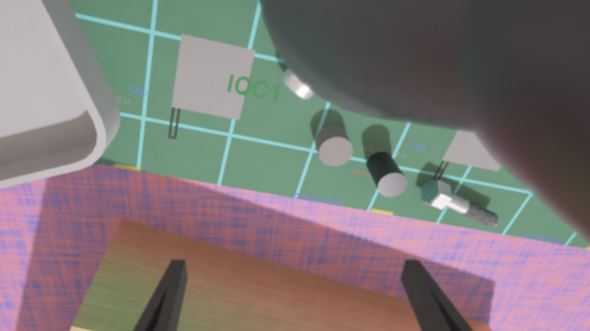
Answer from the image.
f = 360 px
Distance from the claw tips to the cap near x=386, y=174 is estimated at 0.110 m.
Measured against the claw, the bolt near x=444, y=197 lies right.
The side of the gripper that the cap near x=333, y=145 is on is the right.
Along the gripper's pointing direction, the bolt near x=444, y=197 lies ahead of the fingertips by 0.096 m.
